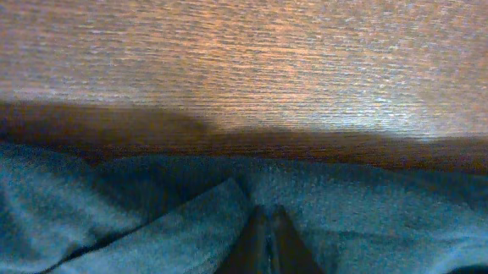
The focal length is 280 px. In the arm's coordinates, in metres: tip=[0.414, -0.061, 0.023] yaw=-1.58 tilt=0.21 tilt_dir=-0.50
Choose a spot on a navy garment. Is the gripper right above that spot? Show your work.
Navy garment: pixel (140, 214)
Spot straight below the gripper: (266, 200)
Error right in the image ≈ -0.045 m
Error up in the image ≈ 0.001 m
Image right, in the arm's axes = (cos(yaw), sin(yaw)) = (cos(-1.58), sin(-1.58)) = (-0.009, -1.000)
Image up, in the arm's axes = (-sin(yaw), cos(yaw)) = (1.000, -0.009)
Move = error right × image right + error up × image up = -0.045 × (-0.009, -1.000) + 0.001 × (1.000, -0.009) = (0.001, 0.045) m
Target = tip + move = (0.414, -0.061) + (0.001, 0.045) = (0.415, -0.016) m
Length of the move = √(0.001² + 0.045²) = 0.045 m
Lined up (within 0.02 m)? 0.045 ≥ 0.02, so no
